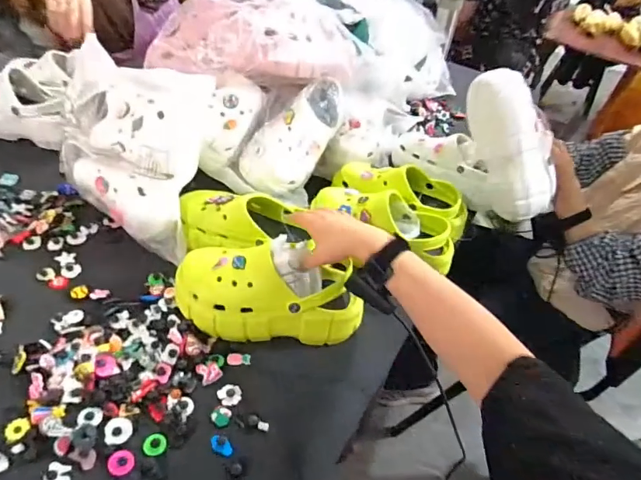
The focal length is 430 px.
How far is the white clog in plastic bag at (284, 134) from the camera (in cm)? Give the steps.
Edges: (334, 80), (254, 190)
Physical size ≈ 23.6 cm
Apparent size = sqrt((334 - 254)^2 + (190 - 80)^2) = 136 px
Distance from the camera = focal length * physical size / apparent size = 430 * 23.6 / 136 = 74.6 cm
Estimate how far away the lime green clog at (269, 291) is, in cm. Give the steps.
Edges: (174, 294), (363, 302)
Physical size ≈ 25.9 cm
Apparent size = sqrt((363 - 174)^2 + (302 - 294)^2) = 189 px
Distance from the camera = focal length * physical size / apparent size = 430 * 25.9 / 189 = 58.9 cm
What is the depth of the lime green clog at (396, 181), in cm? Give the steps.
Edges: (345, 164), (466, 222)
Physical size ≈ 24.5 cm
Apparent size = sqrt((466 - 345)^2 + (222 - 164)^2) = 134 px
Distance from the camera = focal length * physical size / apparent size = 430 * 24.5 / 134 = 78.6 cm
